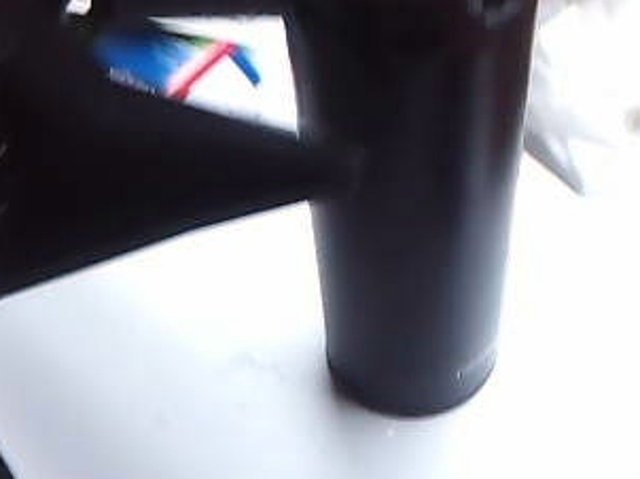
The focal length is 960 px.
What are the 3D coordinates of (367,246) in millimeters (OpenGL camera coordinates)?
(14, -2, -275)

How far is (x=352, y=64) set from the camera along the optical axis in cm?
22.1

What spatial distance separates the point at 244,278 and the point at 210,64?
0.104 metres

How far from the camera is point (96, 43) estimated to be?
0.441m

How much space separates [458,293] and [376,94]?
0.284 ft

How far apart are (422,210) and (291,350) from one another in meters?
0.128

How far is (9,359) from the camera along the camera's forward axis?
37.6 cm

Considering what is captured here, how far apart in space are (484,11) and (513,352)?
181mm

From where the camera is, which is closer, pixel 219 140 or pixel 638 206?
pixel 219 140

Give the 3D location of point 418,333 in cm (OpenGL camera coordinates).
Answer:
(3.1, -3.0, -30.5)

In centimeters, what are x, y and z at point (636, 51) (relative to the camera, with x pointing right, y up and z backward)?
(14.4, 8.5, -43.1)

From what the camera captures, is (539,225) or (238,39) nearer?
(539,225)

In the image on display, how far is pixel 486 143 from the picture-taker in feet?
0.797

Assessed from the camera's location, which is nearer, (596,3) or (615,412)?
(615,412)

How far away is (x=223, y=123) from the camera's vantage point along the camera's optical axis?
0.203m

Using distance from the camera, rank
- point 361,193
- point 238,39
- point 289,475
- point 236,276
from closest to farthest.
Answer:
point 361,193 < point 289,475 < point 236,276 < point 238,39

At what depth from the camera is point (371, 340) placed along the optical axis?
315 millimetres

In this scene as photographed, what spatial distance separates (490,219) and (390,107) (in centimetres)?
5.9

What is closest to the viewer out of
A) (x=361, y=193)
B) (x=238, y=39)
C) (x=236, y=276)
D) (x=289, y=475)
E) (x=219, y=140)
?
(x=219, y=140)

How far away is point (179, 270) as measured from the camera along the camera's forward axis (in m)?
0.397

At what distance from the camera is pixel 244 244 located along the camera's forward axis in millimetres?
402

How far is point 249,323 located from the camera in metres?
0.377

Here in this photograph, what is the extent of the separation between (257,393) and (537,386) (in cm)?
10.3
